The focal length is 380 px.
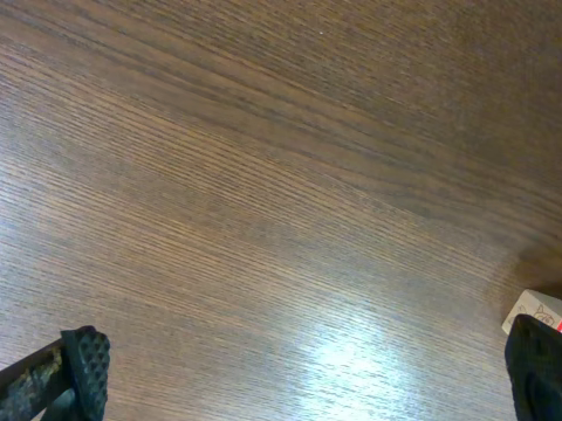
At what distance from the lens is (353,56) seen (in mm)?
174

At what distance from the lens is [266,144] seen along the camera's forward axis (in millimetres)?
184

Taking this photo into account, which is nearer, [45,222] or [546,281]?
[45,222]

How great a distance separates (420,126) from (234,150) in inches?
3.65

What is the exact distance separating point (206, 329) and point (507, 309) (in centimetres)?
18.1

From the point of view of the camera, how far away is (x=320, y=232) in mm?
201

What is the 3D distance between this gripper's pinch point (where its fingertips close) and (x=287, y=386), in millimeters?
156

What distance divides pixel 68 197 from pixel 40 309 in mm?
66

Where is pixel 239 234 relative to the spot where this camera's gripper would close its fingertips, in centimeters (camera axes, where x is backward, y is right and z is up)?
(-10.3, -2.4, 2.1)

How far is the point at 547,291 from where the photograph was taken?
0.224 meters

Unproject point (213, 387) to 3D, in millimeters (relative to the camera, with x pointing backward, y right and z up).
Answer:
(-228, -40, -106)

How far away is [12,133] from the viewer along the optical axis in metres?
0.174

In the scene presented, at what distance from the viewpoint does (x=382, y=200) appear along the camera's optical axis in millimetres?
198

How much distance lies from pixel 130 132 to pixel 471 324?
8.66 inches

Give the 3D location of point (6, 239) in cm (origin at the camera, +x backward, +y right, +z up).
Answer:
(-18.9, -13.4, -1.4)

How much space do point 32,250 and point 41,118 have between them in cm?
6.6

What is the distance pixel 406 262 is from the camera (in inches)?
8.28

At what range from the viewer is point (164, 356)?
21.8 centimetres

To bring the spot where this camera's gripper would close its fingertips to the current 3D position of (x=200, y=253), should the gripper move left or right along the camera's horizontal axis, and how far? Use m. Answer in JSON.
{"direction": "left", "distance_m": 0.044}

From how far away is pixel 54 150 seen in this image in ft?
0.583

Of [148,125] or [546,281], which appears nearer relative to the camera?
[148,125]

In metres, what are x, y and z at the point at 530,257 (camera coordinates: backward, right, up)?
(-0.215, 0.146, -0.028)

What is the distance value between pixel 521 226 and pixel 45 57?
25.2 cm

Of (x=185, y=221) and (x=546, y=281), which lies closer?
(x=185, y=221)

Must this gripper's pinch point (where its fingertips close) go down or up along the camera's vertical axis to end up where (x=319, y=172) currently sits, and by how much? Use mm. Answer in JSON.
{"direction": "up", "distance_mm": 53}
